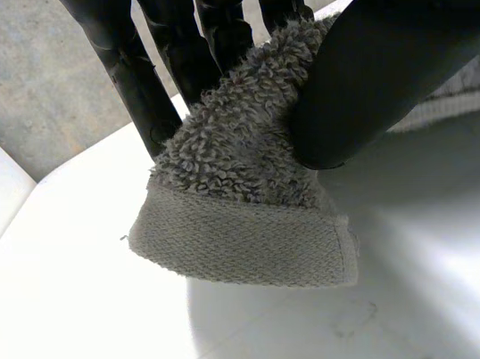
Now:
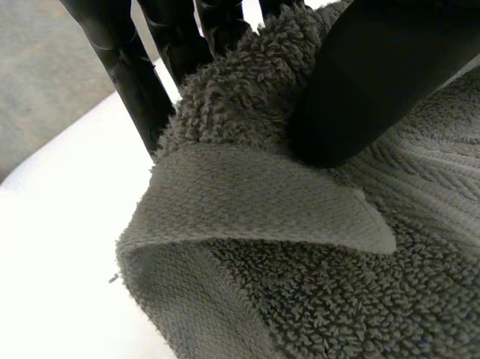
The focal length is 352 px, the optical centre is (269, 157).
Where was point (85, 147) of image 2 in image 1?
[116, 156]
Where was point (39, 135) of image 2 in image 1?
[79, 142]
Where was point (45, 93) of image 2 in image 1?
[90, 104]
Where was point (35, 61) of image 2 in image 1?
[86, 74]
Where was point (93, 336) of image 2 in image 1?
[80, 332]
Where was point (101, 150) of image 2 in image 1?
[128, 161]
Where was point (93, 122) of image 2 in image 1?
[128, 134]
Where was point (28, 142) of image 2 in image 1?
[68, 147]
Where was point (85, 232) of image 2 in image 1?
[97, 234]
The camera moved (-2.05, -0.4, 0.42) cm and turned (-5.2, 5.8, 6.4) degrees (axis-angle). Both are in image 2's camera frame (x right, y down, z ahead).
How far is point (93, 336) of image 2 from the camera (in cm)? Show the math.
In image 1: (80, 332)
Lens distortion: small
With the camera's turn undone = (80, 332) rotated by (5.2, -5.8, -6.4) degrees = (61, 324)
Parallax in x = 61 - 93 = -32 px
Pixels from centre = 61 - 269 = -208 px
Depth = (focal length * move right - pixels from centre * move ahead) / parallax = (352 * (-2.05) - (-208) * 0.42) / (-32) = (-721.6 - (-87.36)) / (-32) = -634.24 / (-32) = 19.8 cm
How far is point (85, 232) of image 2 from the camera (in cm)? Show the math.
In image 1: (97, 234)
Lens distortion: small
With the camera's turn undone = (97, 234) rotated by (5.2, -5.8, -6.4) degrees = (63, 226)
Parallax in x = 63 - 85 = -22 px
Pixels from centre = 63 - 269 = -206 px
Depth = (focal length * move right - pixels from centre * move ahead) / parallax = (352 * (-2.05) - (-206) * 0.42) / (-22) = (-721.6 - (-86.52)) / (-22) = -635.08 / (-22) = 28.9 cm
